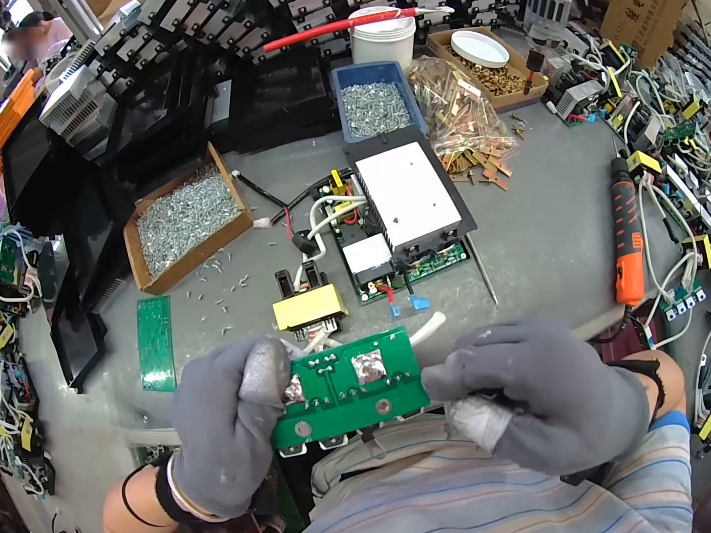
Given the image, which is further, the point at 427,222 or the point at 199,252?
the point at 199,252

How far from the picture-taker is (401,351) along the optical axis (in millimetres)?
150

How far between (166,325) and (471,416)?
357 millimetres

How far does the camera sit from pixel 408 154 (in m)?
0.254

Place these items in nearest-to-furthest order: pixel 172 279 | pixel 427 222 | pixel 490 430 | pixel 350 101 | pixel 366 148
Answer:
pixel 490 430, pixel 427 222, pixel 366 148, pixel 172 279, pixel 350 101

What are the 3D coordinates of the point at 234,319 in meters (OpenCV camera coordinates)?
(-0.137, 0.061, 0.318)

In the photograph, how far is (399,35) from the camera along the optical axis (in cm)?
31.8

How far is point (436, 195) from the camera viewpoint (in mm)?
243

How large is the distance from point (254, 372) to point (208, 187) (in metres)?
0.310

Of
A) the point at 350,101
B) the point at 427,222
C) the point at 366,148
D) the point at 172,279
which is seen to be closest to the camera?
the point at 427,222

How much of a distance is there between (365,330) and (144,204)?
13.75 inches

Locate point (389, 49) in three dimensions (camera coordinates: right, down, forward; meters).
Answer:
(0.047, -0.302, 0.335)

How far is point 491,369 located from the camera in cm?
11.1

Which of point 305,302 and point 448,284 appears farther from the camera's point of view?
point 448,284

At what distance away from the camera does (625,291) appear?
0.266m

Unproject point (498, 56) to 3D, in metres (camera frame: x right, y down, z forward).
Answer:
(0.232, -0.341, 0.358)

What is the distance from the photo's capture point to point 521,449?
0.091 meters

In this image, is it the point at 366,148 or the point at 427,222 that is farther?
the point at 366,148

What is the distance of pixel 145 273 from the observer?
0.320m

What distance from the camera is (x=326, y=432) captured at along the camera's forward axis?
0.139 metres

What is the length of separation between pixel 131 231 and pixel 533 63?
53.2 cm

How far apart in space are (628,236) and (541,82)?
10.83 inches

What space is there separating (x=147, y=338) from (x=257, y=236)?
206 mm
